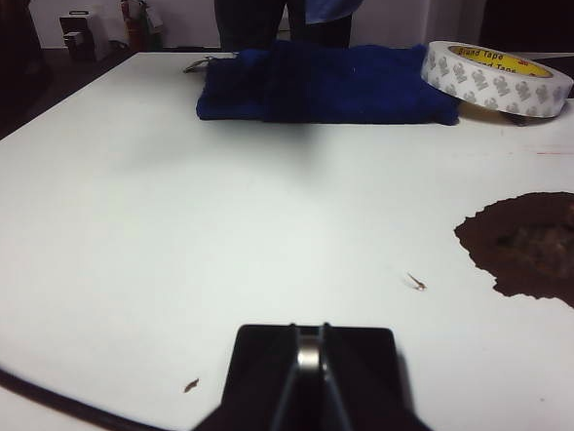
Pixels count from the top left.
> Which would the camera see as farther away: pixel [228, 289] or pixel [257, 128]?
Pixel [257, 128]
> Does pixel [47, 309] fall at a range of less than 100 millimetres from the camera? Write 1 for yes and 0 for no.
0
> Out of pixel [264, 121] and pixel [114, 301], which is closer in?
Pixel [114, 301]
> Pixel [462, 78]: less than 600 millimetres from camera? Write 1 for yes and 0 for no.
1
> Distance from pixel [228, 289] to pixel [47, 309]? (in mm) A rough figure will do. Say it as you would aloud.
Seventy-seven millimetres
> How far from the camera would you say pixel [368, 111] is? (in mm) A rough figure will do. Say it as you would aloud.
Three hundred forty-four millimetres
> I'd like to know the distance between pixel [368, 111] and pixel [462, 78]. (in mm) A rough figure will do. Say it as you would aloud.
Seventy-three millimetres
